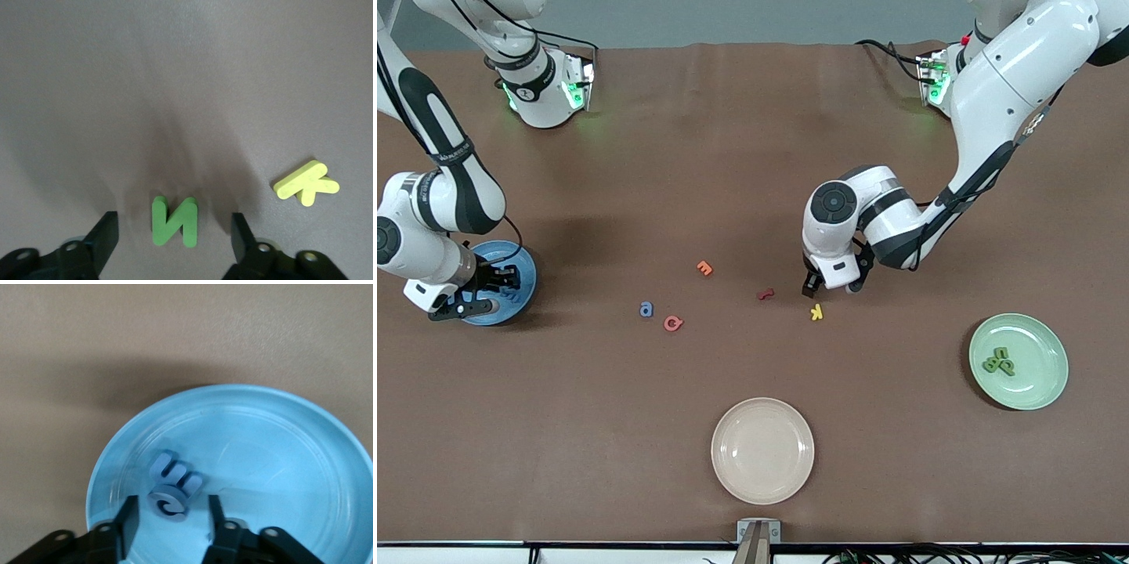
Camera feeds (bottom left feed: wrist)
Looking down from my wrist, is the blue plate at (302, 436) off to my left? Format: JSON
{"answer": false}

